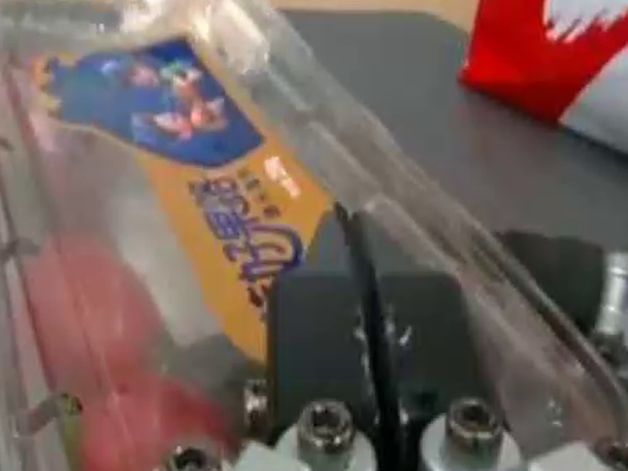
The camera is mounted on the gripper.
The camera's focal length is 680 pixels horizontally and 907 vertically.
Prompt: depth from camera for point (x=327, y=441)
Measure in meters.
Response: ~0.089 m

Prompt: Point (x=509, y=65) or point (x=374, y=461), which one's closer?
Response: point (x=374, y=461)

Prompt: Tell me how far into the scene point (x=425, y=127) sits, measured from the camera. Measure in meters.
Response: ~0.330 m

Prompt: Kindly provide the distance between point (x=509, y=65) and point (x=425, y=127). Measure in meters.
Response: ~0.068 m

